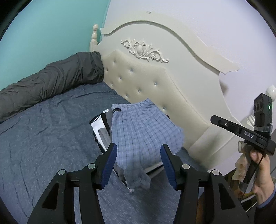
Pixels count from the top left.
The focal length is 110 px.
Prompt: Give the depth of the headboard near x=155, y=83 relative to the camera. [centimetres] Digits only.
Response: 53.6

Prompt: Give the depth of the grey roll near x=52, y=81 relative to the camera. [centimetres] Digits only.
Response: 60.2

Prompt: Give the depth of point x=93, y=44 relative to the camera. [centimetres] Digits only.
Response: 84.6

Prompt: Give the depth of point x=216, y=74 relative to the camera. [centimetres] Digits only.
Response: 31.5

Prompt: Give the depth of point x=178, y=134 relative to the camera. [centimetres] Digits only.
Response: 31.8

